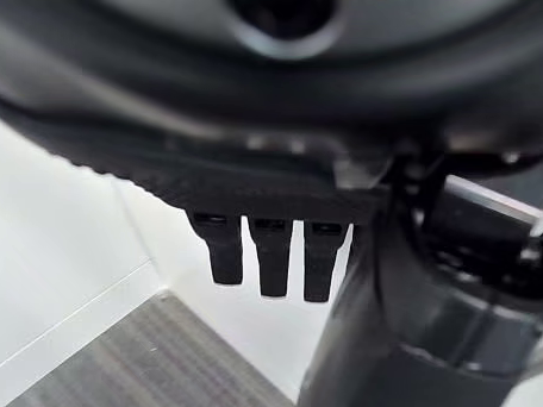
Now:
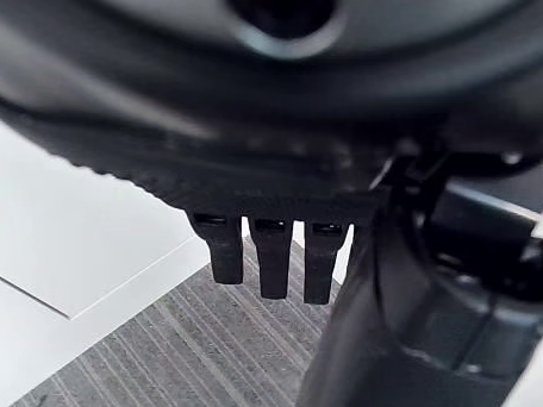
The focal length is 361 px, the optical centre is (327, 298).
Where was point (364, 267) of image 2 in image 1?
on the gripper
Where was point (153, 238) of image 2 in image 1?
[15, 324]
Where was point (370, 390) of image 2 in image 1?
on the gripper
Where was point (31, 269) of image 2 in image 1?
out of view
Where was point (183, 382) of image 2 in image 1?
out of view
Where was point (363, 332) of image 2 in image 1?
on the gripper
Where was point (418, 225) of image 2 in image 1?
on the gripper
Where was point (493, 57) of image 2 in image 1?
on the gripper
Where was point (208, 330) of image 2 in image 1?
out of view
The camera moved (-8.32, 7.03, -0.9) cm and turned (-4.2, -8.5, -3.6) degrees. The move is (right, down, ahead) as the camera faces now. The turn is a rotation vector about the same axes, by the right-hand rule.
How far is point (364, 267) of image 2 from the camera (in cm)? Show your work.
In image 1: it moves with the camera, so can't triangulate
Estimated depth ~ 6.2 cm
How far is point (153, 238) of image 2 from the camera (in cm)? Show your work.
In image 1: (15, 324)
Lens distortion: small
Without the rotation = (15, 324) rotated by (4.2, 8.5, 3.6) degrees = (99, 280)
Disparity in x = 99 - 153 = -54 px
Pixels from centre = 99 - 327 = -228 px
Depth = (focal length * move right - pixels from centre * move ahead) / disparity = (361 * (-8.32) - (-228) * (-0.9)) / (-54) = (-3003.52 - 205.2) / (-54) = -3208.72 / (-54) = 59.4 cm
